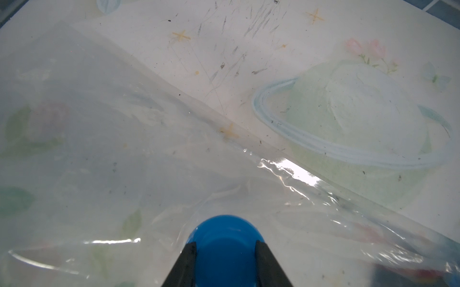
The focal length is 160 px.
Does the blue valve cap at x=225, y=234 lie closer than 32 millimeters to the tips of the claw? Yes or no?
Yes
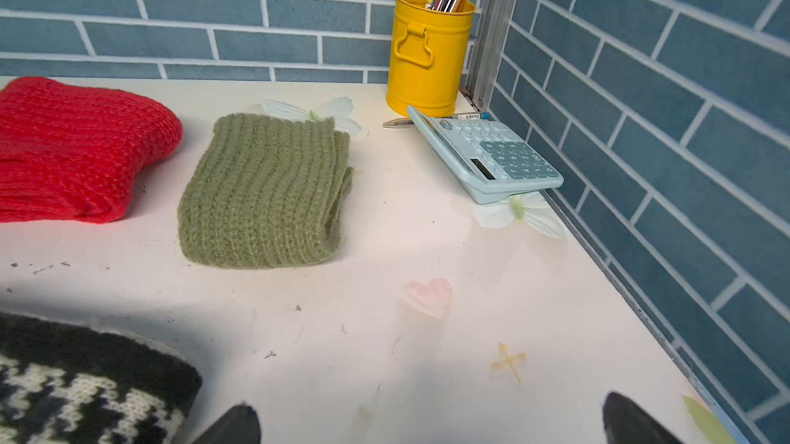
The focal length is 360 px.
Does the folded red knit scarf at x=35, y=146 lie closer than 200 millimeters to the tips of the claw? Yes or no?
No
